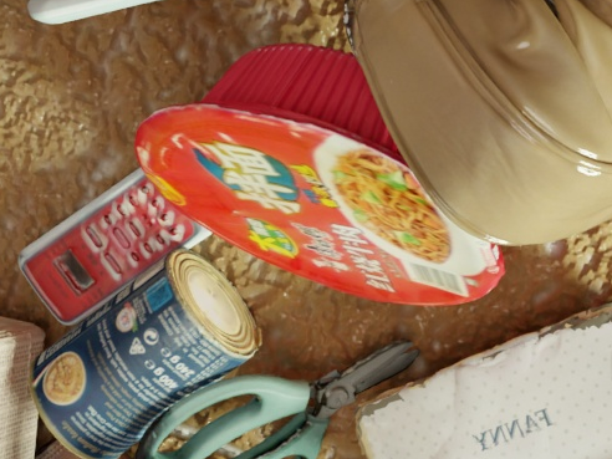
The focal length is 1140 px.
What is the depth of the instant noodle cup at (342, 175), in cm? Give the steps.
Endpoints: (255, 49), (451, 305)
Physical span ~ 16.3 cm
Span in the image = sqrt((451 - 255)**2 + (305 - 49)**2) = 322 px
Distance from the camera = focal length * physical span / span in the image = 1140 * 16.3 / 322 = 57.7 cm
